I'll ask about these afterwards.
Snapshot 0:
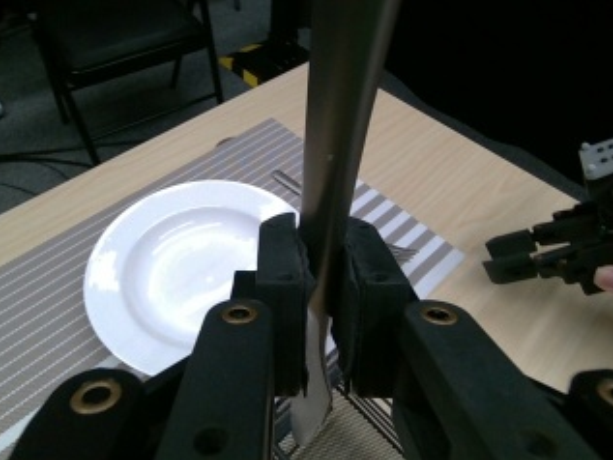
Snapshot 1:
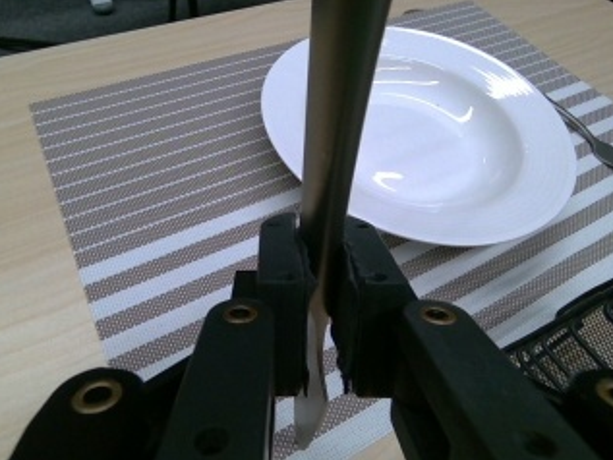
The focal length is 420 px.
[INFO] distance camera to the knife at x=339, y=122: 0.068 m.
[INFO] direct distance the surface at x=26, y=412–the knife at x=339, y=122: 0.203 m.
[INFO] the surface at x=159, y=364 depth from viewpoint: 0.204 m.
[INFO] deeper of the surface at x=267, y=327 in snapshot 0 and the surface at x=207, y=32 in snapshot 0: The surface at x=207, y=32 in snapshot 0.
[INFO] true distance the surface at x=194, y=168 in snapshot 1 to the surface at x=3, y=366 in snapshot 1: 0.154 m.
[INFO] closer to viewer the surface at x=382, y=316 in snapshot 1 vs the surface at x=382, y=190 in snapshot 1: The surface at x=382, y=316 in snapshot 1.
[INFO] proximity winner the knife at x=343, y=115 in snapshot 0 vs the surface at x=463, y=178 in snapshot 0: The knife at x=343, y=115 in snapshot 0.
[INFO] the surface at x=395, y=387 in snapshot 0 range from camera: 0.082 m.
